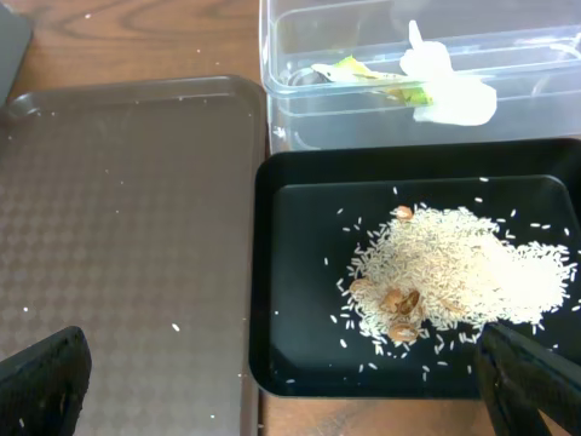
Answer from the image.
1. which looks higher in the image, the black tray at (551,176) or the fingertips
the black tray at (551,176)
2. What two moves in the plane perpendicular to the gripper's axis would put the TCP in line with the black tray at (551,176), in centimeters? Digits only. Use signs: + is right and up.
[+23.6, -3.6]
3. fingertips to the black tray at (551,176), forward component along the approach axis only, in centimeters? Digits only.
24.8
